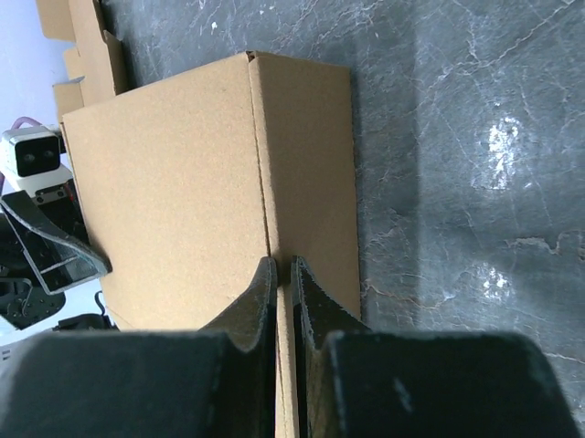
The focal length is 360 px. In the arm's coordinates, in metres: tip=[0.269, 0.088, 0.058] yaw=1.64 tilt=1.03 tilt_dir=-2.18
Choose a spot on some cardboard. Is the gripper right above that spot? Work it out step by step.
Cardboard: at (216, 168)
Spot straight below the gripper: (322, 250)
Error right in the image ≈ -0.035 m
Error up in the image ≈ 0.036 m
Image right, in the arm's axes = (cos(yaw), sin(yaw)) = (cos(1.64), sin(1.64)) = (-0.069, 0.998)
Image up, in the arm's axes = (-sin(yaw), cos(yaw)) = (-0.998, -0.069)
Move = error right × image right + error up × image up = -0.035 × (-0.069, 0.998) + 0.036 × (-0.998, -0.069) = (-0.034, -0.037) m
Goal = tip + move = (0.269, 0.088) + (-0.034, -0.037) = (0.235, 0.051) m
Length of the move = √((-0.034)² + (-0.037)²) = 0.050 m
Lined up (within 0.02 m)? 0.050 ≥ 0.02, so no
